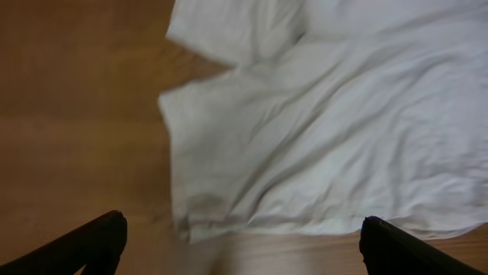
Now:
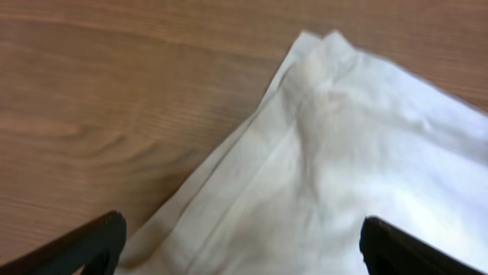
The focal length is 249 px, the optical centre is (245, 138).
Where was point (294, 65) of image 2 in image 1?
out of view
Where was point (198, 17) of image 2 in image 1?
out of view
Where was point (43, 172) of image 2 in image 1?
[146, 76]
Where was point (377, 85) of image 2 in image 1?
out of view
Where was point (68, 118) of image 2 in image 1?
[150, 46]
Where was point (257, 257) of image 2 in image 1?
[261, 96]
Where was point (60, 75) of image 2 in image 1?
[140, 24]
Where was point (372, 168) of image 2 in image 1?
[313, 41]
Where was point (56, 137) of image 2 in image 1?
[147, 58]
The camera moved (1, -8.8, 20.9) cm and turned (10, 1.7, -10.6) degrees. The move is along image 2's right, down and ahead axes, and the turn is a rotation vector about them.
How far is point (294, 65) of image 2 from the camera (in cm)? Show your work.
Match in image 1: out of view, so can't triangulate
Depth by eye ≈ 21.8 cm
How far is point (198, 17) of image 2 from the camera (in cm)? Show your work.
Match in image 1: out of view, so can't triangulate
Depth by eye ≈ 22.3 cm
